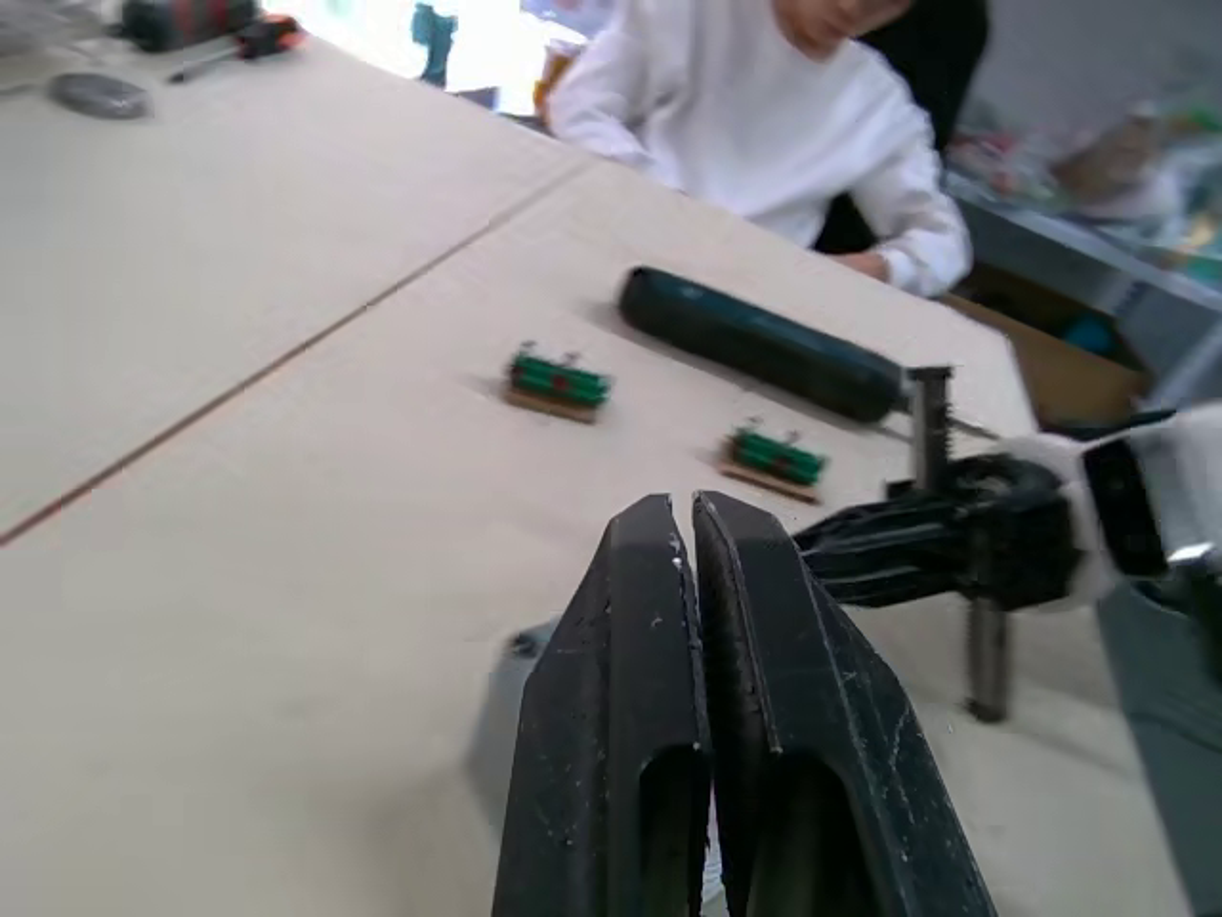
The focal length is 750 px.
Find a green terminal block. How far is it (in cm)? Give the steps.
Location: (548, 386)
Endpoints: (508, 369), (607, 397)
Apparent size = √((607 − 508)² + (397 − 369)²) = 103 px
Actual size ≈ 4.7 cm
Distance from the camera = focal length × actual size ÷ apparent size = 750 × 4.7 ÷ 103 = 34.2 cm
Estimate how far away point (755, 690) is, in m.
0.063
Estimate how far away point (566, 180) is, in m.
0.578
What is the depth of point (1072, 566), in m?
0.242
